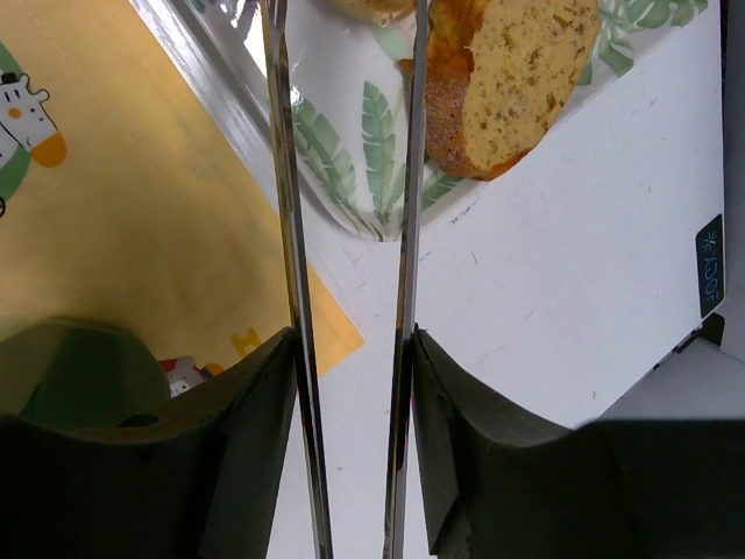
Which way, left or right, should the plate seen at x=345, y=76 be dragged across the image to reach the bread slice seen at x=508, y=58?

Right

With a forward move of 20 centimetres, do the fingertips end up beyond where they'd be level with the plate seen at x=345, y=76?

Yes

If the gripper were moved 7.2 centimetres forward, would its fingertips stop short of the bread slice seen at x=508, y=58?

Yes

